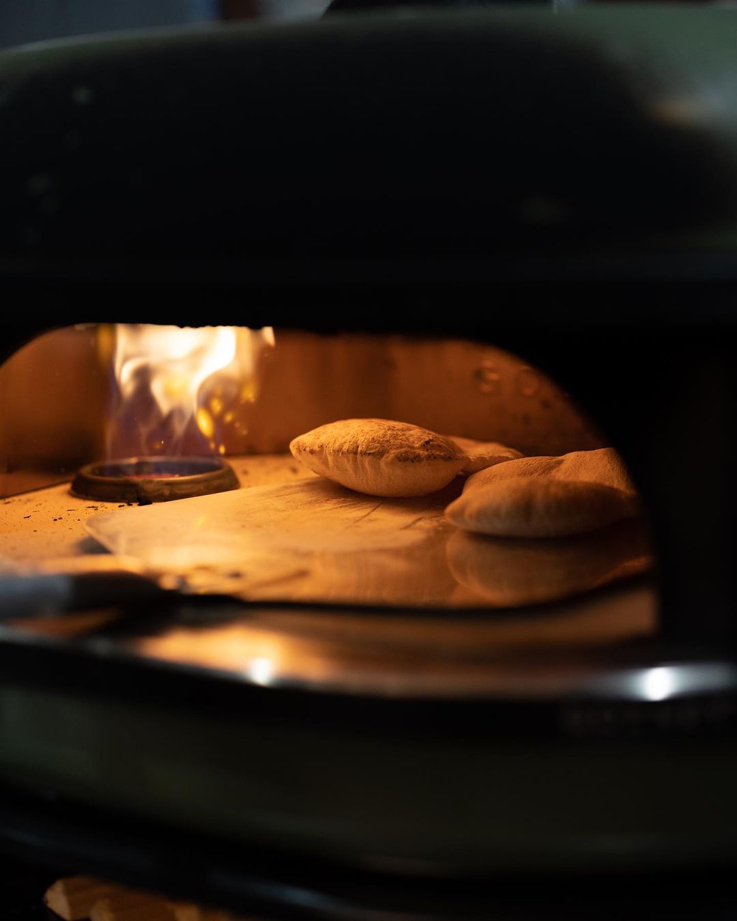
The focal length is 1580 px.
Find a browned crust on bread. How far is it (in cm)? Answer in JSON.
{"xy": [381, 456], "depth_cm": 131.0}
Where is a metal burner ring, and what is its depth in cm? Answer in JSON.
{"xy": [153, 479], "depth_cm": 140.9}
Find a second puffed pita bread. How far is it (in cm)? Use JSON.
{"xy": [546, 496], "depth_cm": 118.2}
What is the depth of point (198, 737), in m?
1.044
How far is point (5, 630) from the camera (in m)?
1.089
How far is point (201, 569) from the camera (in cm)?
117.7
